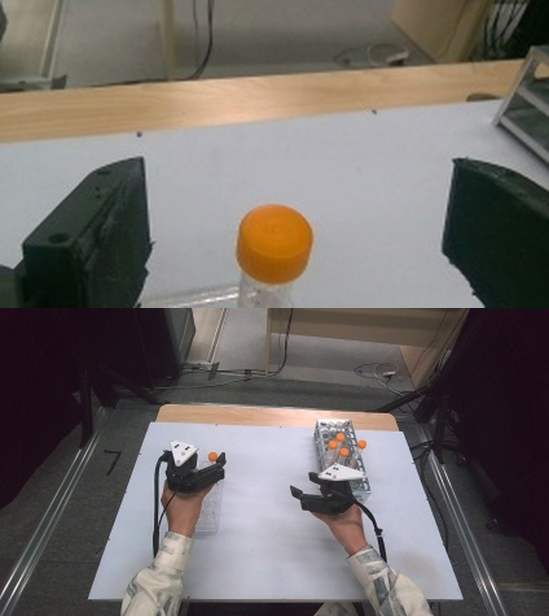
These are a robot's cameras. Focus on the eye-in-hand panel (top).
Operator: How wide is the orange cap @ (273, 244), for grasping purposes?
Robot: 2.0 centimetres
